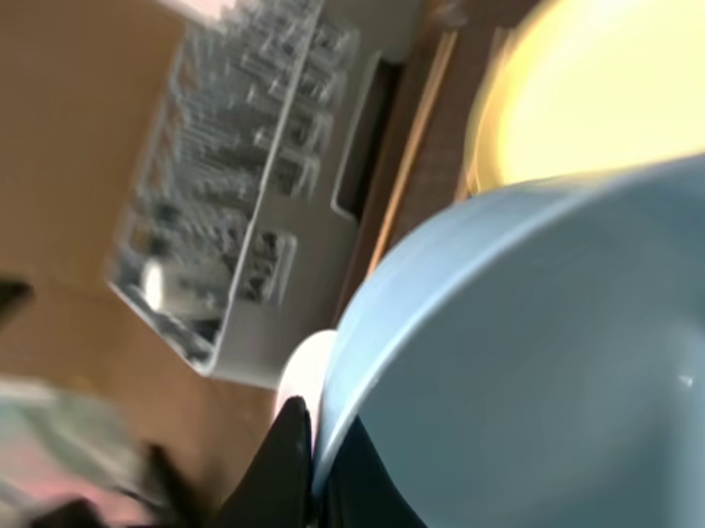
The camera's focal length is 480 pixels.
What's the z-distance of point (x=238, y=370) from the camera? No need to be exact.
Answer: 0.39 m or so.
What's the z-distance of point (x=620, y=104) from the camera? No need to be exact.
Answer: 0.28 m or so.
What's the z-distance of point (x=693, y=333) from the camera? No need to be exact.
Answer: 0.12 m or so.
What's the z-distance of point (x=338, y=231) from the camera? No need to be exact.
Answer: 0.43 m or so.
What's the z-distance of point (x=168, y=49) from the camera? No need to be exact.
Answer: 0.94 m or so.
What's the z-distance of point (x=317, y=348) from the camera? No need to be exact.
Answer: 0.36 m or so.
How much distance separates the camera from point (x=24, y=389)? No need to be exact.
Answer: 0.87 m from the camera.
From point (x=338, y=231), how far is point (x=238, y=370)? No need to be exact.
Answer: About 0.15 m, straight-line.
